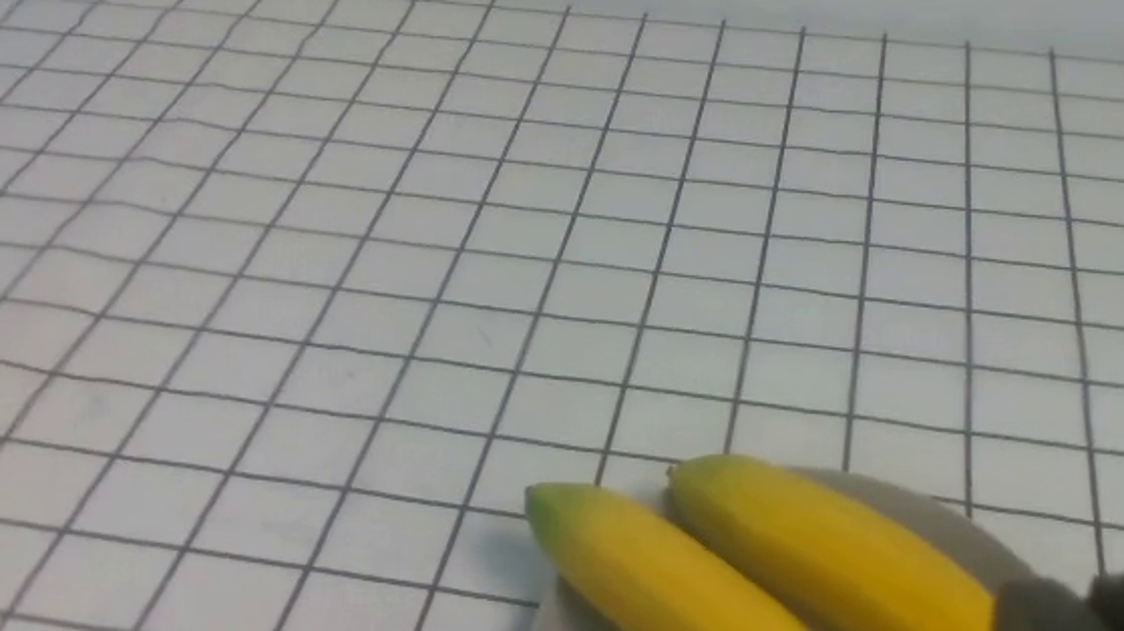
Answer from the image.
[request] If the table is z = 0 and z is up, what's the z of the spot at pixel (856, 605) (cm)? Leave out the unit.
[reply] 3.2
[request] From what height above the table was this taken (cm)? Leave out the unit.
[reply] 36.1
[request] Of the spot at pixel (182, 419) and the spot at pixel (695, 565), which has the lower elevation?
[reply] spot at pixel (182, 419)
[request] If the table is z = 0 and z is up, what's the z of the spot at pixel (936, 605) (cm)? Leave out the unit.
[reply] 4.3
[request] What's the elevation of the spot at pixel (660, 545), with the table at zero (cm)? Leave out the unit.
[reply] 4.3
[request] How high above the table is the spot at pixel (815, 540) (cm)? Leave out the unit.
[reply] 4.0
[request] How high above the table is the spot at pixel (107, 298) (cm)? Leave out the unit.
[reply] 0.0
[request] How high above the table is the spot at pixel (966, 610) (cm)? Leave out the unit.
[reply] 4.3
